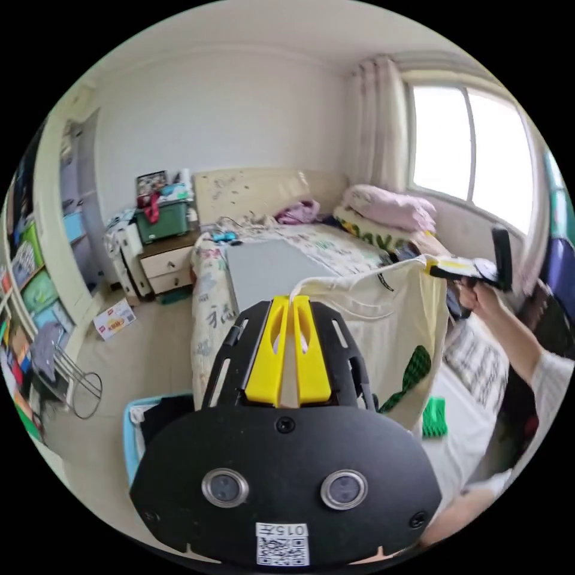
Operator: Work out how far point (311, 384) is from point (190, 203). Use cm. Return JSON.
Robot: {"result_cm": 199.2}
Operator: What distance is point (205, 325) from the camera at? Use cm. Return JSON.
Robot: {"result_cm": 56.9}
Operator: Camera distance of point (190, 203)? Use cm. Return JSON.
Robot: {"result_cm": 144.2}
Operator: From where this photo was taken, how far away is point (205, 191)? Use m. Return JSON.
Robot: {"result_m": 1.487}
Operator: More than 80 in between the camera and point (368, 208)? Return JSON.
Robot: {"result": false}
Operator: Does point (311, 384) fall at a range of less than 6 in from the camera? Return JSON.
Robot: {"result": true}
